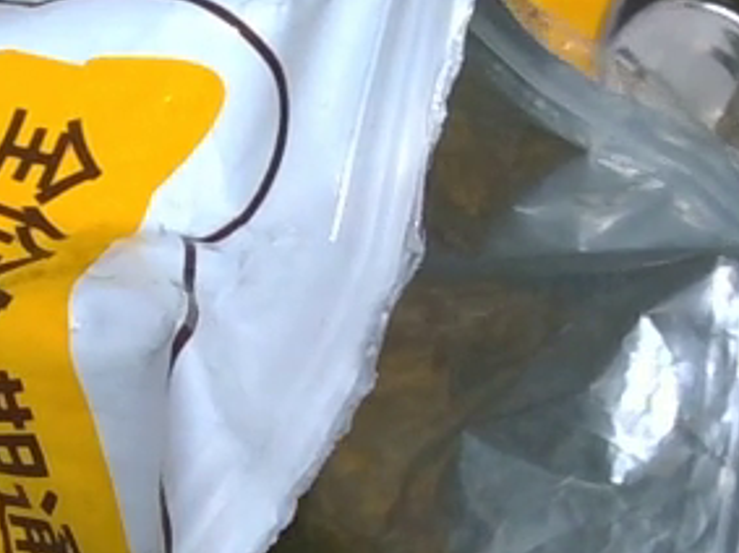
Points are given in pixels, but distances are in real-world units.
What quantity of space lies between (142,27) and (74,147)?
21 mm

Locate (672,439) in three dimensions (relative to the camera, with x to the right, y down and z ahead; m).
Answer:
(0.046, 0.025, 0.176)

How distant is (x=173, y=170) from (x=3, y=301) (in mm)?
28

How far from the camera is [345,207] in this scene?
0.141m

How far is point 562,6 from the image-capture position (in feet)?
1.443

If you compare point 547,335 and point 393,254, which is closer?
point 393,254

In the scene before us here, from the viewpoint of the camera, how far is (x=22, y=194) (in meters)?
0.149

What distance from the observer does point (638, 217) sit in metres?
0.181

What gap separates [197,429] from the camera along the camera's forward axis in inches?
5.14

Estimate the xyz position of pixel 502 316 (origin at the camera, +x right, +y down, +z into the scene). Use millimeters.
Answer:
(21, 7, 186)

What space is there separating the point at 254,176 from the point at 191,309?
2.0cm

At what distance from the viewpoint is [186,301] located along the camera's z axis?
0.139m

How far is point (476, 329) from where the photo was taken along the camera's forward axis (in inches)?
7.38

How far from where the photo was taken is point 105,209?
14.6 centimetres

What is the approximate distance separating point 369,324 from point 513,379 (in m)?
0.055

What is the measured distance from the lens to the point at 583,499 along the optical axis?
0.577 feet

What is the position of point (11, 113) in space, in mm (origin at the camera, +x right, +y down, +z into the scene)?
(-50, -23, 156)

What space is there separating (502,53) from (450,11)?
23 mm

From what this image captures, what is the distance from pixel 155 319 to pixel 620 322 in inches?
3.04
